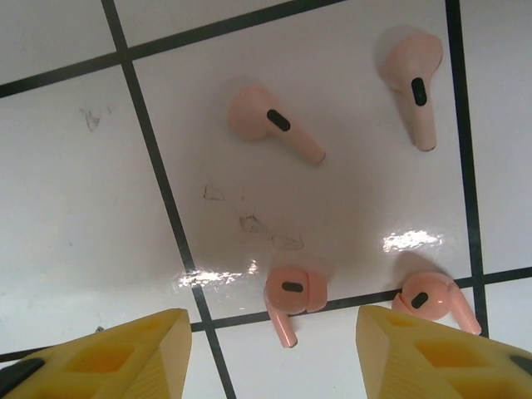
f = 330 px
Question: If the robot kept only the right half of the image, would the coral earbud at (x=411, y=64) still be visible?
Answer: yes

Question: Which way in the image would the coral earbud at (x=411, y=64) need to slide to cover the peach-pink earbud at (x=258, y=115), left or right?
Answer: left

